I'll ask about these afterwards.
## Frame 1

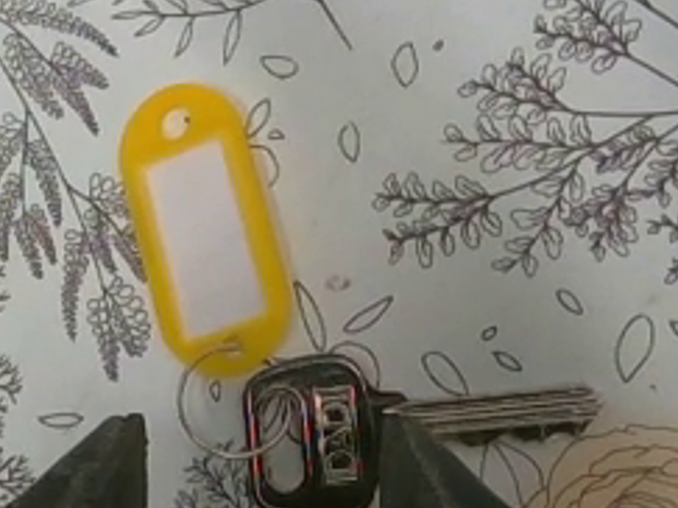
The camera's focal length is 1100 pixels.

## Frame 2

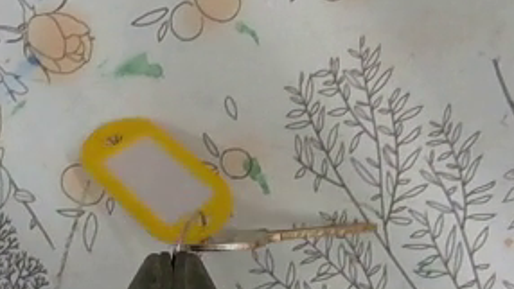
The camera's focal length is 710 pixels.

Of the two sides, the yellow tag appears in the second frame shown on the left.
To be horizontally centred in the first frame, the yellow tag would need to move right.
